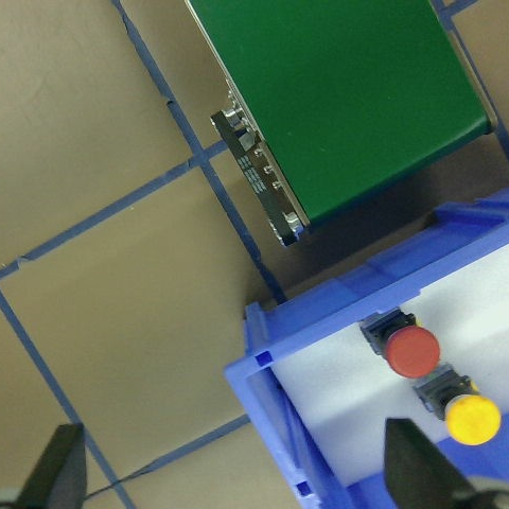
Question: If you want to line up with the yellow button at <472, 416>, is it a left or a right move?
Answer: Right.

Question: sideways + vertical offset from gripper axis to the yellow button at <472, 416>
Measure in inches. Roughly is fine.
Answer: 9 in right, 4 in down.

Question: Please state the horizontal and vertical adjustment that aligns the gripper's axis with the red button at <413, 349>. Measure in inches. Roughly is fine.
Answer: 7 in right, 2 in down.

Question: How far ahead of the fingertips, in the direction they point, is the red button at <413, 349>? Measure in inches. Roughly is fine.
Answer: Around 10 in.

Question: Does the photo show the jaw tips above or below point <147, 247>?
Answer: Below.

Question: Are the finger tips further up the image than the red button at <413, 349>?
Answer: No.

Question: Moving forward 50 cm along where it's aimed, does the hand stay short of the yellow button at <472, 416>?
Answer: No.

